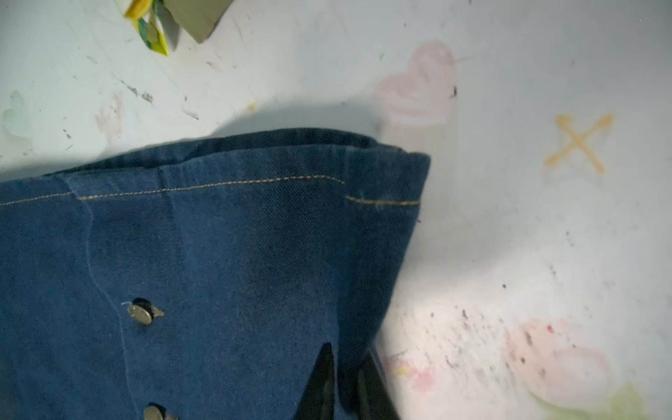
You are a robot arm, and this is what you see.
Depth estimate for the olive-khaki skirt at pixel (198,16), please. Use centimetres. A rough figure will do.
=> 12 cm
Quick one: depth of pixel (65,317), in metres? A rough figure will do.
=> 0.17 m
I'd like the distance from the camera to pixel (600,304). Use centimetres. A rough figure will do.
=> 10 cm
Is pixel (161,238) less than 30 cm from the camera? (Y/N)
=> Y
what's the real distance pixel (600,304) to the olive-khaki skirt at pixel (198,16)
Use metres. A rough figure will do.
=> 0.22 m
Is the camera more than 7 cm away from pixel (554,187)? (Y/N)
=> Y
